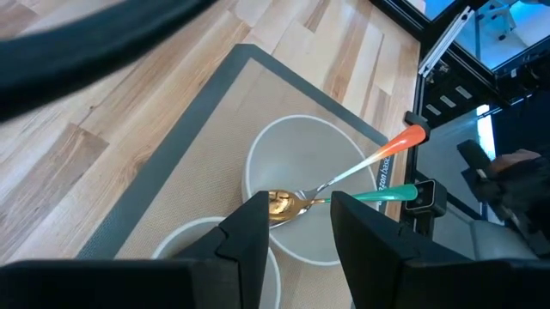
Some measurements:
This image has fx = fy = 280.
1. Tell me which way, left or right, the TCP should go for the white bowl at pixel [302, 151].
right
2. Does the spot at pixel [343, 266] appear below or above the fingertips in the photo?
below
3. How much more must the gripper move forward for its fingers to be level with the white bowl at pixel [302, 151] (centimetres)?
approximately 22.1cm
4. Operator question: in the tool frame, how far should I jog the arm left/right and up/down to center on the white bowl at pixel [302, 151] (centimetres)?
right by 2.0cm, down by 5.2cm
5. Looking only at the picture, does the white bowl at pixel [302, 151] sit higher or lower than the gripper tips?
higher
